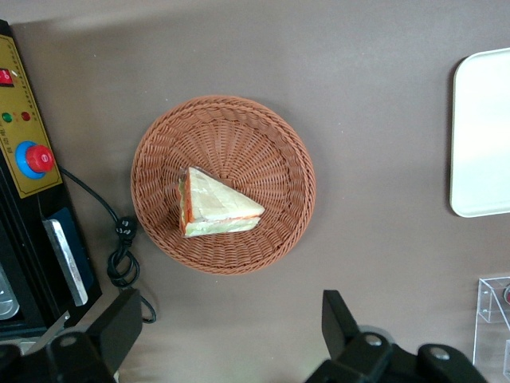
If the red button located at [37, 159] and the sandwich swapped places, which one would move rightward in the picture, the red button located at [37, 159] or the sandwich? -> the red button
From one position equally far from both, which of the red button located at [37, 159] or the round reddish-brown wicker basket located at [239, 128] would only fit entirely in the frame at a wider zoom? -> the round reddish-brown wicker basket
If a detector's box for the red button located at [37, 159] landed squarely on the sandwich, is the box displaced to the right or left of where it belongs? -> right
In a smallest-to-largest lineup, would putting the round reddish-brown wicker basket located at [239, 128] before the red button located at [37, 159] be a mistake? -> yes
